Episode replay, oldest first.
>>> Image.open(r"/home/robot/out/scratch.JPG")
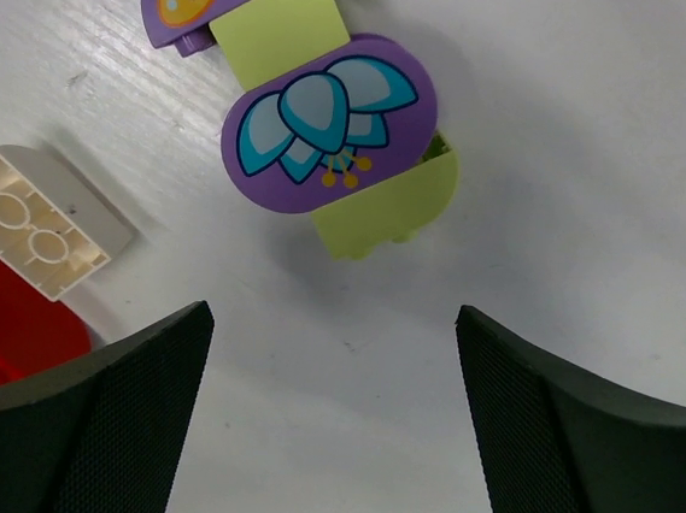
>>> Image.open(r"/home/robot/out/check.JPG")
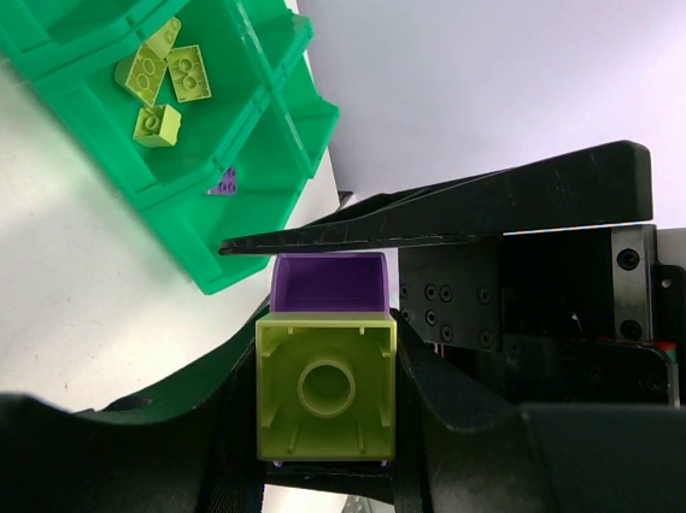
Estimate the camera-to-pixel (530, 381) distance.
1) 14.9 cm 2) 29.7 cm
1
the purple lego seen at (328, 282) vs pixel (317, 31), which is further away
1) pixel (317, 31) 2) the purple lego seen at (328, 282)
1
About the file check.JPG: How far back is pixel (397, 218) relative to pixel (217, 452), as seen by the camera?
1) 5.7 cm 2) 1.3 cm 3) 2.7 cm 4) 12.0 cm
1
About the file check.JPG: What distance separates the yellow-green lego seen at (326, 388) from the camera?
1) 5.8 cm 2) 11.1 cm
2
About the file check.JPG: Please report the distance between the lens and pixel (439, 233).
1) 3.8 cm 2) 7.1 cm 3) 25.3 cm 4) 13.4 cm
4
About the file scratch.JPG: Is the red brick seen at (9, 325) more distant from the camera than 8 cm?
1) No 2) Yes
2
